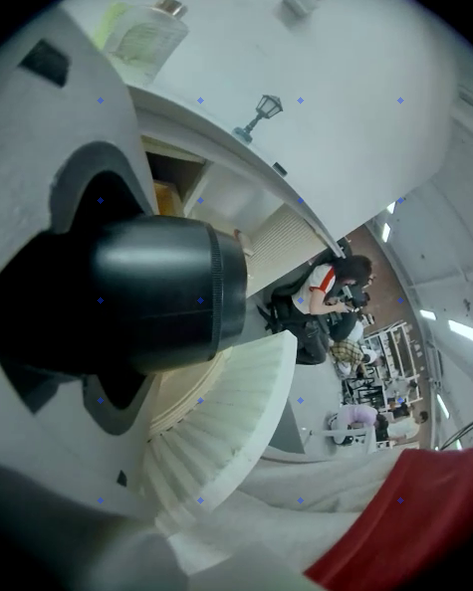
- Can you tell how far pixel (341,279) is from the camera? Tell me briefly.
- The camera is 1.002 m from pixel (341,279).
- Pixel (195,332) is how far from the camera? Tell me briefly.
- 0.092 m.
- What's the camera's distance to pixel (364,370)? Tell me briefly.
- Its depth is about 2.509 m.
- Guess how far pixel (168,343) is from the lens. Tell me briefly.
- 0.087 m from the camera.
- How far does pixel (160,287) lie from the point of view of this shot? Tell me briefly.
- It's about 0.076 m away.
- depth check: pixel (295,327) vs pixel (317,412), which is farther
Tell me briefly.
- Probably pixel (317,412).
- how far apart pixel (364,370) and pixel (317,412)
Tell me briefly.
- Roughly 1.989 m.
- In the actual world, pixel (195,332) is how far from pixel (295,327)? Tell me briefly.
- Roughly 1.302 m.
